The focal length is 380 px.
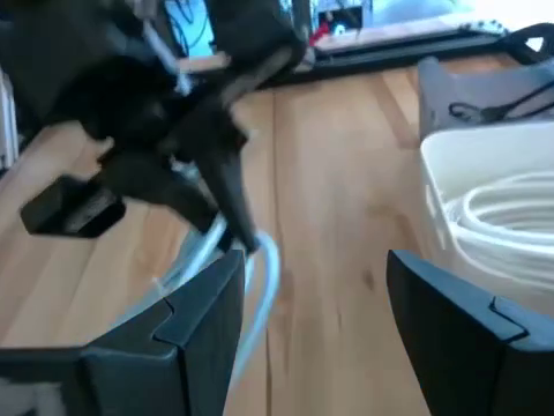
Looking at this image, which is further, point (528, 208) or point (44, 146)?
point (44, 146)

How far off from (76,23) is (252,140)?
12.95 inches

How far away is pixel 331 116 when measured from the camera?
1.598 feet

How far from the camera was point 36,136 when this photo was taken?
23.02 inches

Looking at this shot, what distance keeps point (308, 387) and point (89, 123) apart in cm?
20.6

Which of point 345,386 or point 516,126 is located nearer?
point 345,386

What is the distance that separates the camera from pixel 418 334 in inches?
3.64

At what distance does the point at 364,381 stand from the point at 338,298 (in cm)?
6.5

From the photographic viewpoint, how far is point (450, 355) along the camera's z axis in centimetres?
7.6

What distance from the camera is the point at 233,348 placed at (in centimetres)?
9.2

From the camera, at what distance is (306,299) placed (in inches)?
11.59

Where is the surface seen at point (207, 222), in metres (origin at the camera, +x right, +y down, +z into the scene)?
(-0.037, 0.008, 0.200)

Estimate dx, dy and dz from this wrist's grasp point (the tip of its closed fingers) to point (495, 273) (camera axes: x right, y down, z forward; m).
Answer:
(0.104, 0.017, 0.088)

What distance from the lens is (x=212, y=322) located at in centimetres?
7.4

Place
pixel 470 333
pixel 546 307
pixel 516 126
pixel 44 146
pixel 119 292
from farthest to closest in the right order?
pixel 44 146 > pixel 119 292 > pixel 516 126 > pixel 546 307 > pixel 470 333

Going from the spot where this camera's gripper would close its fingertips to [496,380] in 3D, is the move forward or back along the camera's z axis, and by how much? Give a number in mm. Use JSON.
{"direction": "back", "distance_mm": 45}

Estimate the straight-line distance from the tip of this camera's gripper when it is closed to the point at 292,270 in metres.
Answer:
0.21

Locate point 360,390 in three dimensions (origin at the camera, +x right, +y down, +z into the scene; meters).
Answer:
(0.053, 0.116, 0.236)

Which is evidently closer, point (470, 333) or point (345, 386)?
point (470, 333)

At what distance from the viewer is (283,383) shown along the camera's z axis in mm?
250

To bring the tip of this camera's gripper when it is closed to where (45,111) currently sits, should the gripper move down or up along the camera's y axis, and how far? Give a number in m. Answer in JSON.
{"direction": "up", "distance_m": 0.059}

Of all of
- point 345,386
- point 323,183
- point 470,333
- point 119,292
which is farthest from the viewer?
point 323,183

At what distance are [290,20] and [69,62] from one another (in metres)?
0.10

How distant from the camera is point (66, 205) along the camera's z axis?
0.22m

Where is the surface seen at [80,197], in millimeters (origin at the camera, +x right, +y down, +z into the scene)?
(-115, -6, 223)

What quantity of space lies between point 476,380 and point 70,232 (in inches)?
9.19

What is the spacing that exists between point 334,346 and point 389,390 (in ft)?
0.15
